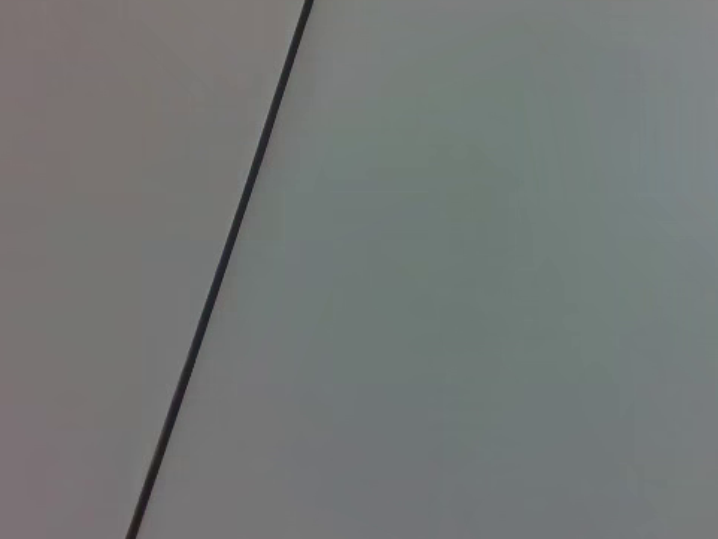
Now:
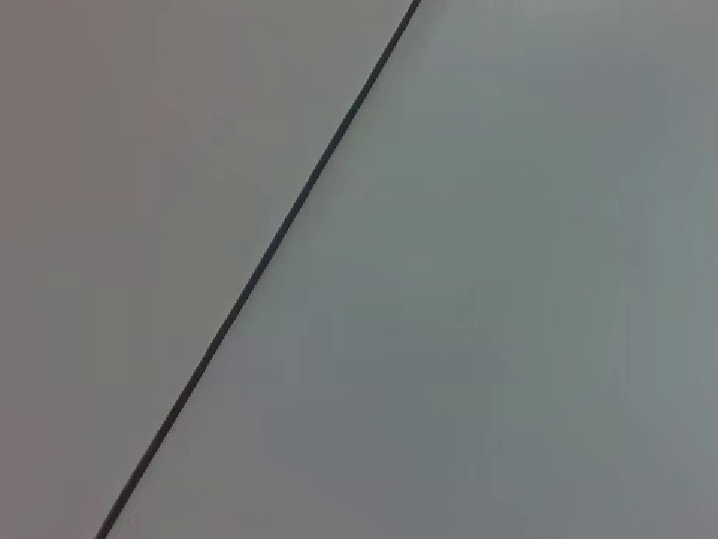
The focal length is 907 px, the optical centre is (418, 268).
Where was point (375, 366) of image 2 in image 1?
[389, 234]
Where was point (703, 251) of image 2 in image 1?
[703, 49]
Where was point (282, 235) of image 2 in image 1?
[269, 122]
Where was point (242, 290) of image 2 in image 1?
[241, 186]
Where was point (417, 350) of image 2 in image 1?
[428, 210]
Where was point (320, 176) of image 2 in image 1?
[294, 55]
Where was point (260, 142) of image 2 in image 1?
[224, 30]
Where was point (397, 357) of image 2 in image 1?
[410, 221]
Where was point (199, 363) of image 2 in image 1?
[214, 266]
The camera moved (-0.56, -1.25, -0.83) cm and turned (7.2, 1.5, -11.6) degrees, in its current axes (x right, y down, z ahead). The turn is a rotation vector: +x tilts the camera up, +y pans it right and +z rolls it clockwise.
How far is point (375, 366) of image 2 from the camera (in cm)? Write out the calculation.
Same point in image 1: (389, 234)
Lens distortion: small
Corrected for the turn = (389, 234) rotated by (-7.2, -1.5, 11.6) degrees = (361, 340)
Shift in y = 340 - 366 = -26 px
Pixels from centre = 340 - 268 = 72 px
Depth = (focal length * move down - pixels from centre * move ahead) / shift = (907 * (-1.25) - 72 * (-0.83)) / (-26) = (-1133.75 - (-59.76)) / (-26) = -1073.99 / (-26) = 41.3 cm
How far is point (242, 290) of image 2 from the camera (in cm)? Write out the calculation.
Same point in image 1: (241, 186)
Lens distortion: small
Corrected for the turn = (241, 186) rotated by (-7.2, -1.5, 11.6) degrees = (226, 263)
Shift in y = 263 - 290 = -27 px
Pixels from centre = 263 - 268 = -5 px
Depth = (focal length * move down - pixels from centre * move ahead) / shift = (907 * (-1.25) - (-5) * (-0.83)) / (-27) = (-1133.75 - 4.15) / (-27) = -1137.9 / (-27) = 42.1 cm
